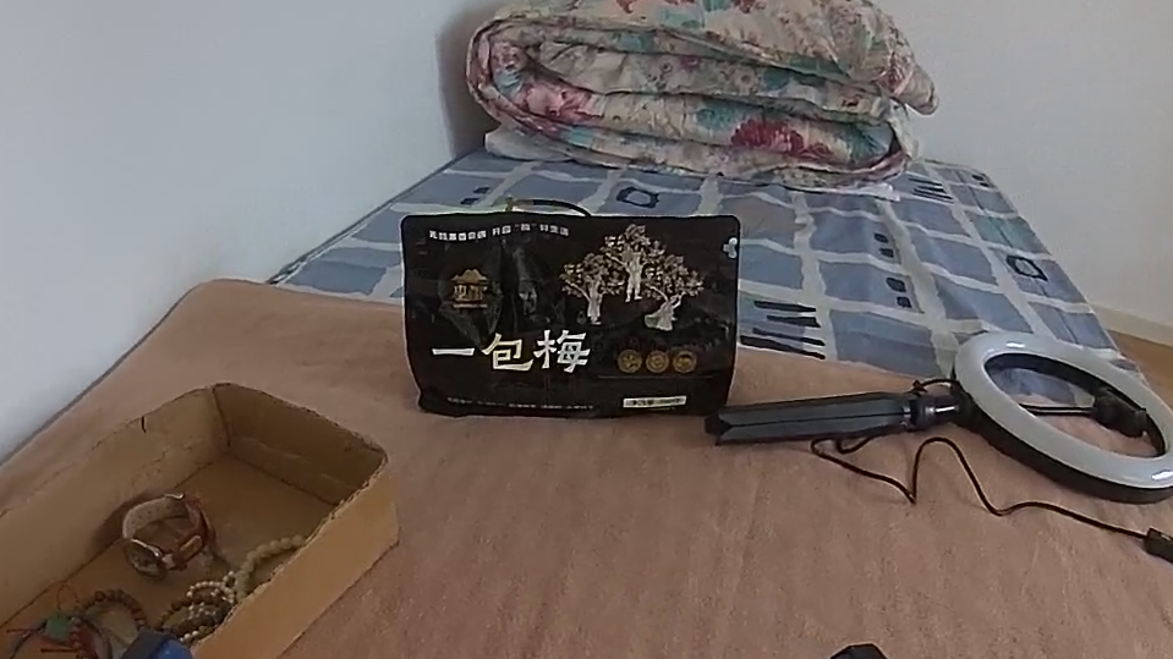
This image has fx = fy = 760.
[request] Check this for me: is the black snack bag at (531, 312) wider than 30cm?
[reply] Nope.
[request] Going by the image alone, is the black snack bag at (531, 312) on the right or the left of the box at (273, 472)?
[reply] Right.
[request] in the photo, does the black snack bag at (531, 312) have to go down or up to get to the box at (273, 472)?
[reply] Down.
